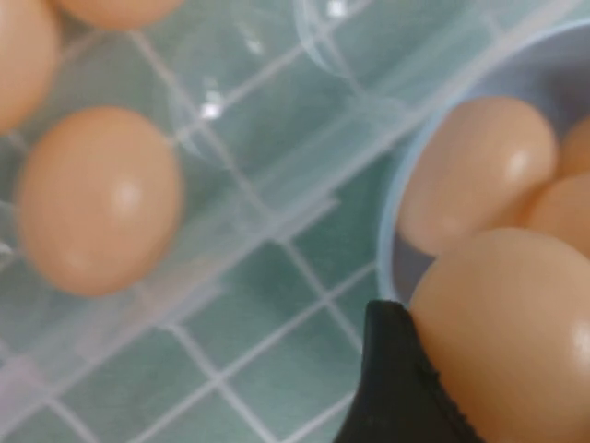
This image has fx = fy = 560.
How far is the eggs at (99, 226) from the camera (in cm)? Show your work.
True size ≈ 4.9 cm
Edge pixels: (99, 108), (99, 294)
Size in pixels = 294 − 108 = 186 px
Distance = focal length × true size / size in pixels = 560 × 4.9 / 186 = 14.8 cm
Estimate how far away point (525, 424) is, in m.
0.099
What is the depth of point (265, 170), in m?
0.180
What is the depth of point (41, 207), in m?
0.137
